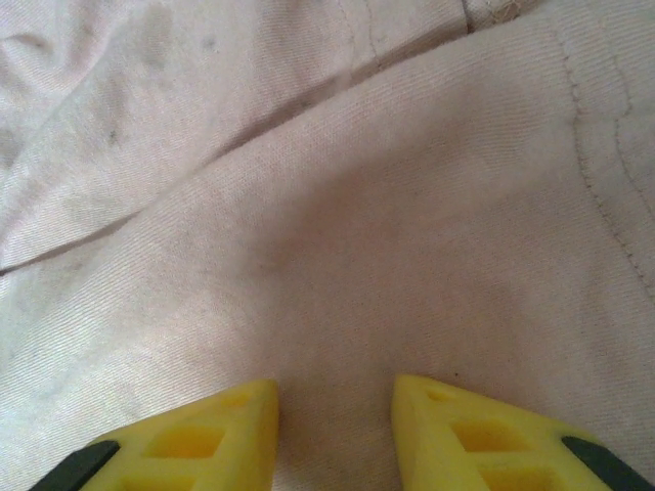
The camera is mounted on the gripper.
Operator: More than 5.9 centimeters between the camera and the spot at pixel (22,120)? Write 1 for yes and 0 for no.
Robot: 1
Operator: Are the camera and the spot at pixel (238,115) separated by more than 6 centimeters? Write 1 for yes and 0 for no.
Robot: 1
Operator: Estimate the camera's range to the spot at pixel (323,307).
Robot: About 9.8 centimeters.
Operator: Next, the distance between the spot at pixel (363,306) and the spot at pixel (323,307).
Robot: It's about 1.0 centimeters.
